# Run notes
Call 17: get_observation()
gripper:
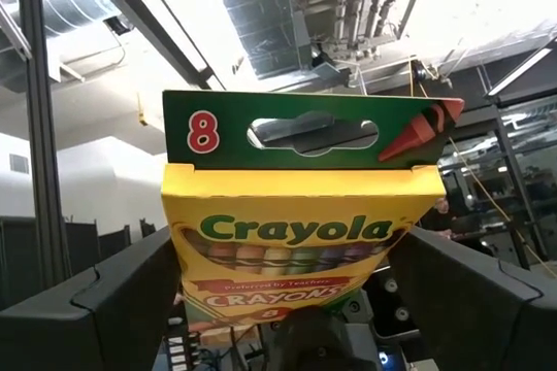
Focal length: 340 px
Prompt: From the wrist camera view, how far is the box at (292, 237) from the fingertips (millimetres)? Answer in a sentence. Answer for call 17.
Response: That's about 17 millimeters.

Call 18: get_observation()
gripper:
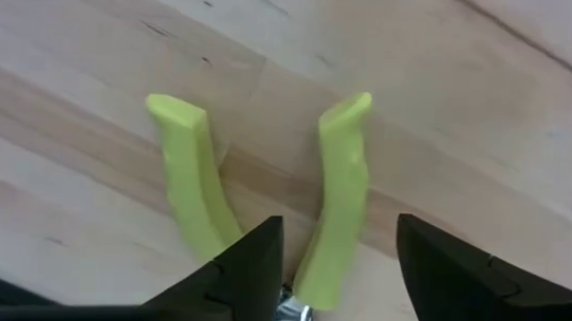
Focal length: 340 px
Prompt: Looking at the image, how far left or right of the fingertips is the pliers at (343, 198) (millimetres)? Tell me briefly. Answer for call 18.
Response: Just about 2 millimeters left.

